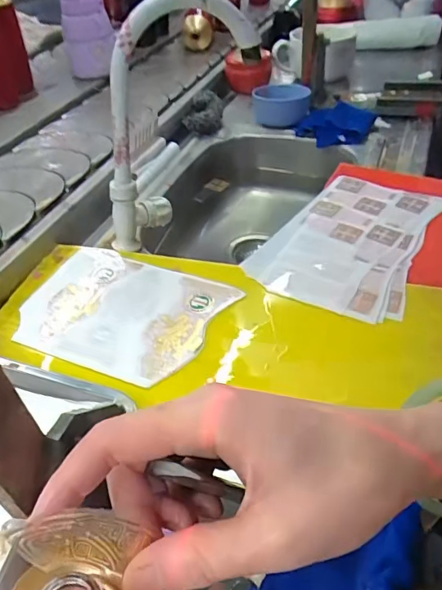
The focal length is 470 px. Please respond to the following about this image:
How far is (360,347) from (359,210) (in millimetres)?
260

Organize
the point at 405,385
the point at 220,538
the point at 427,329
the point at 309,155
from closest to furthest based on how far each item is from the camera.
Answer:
1. the point at 220,538
2. the point at 405,385
3. the point at 427,329
4. the point at 309,155

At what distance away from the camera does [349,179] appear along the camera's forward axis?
0.74 m

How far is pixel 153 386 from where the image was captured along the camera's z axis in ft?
1.51

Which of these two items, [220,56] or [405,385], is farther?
[220,56]

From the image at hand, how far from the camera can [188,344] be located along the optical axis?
0.50 meters

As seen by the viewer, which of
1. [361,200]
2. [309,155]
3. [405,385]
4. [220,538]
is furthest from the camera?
[309,155]

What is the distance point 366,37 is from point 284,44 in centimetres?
29.1

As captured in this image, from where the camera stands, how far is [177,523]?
19.0cm

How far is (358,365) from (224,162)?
0.58 metres

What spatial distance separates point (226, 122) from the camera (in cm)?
93.6

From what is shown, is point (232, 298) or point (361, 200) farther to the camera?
point (361, 200)

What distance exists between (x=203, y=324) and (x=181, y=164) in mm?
433

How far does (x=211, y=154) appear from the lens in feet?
2.98

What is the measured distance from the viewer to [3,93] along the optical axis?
3.191 ft

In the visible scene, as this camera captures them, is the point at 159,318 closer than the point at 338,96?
Yes

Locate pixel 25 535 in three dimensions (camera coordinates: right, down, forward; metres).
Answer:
(-0.071, 0.087, 0.163)

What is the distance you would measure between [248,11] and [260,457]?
5.909 ft

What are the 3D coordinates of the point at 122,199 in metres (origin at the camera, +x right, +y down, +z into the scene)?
(-0.127, -0.123, 0.608)

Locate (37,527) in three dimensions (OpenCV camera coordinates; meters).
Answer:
(-0.067, 0.085, 0.164)

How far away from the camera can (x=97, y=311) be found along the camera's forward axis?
1.793 feet

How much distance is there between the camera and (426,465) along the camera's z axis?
18.3 centimetres

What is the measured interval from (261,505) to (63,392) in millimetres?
339
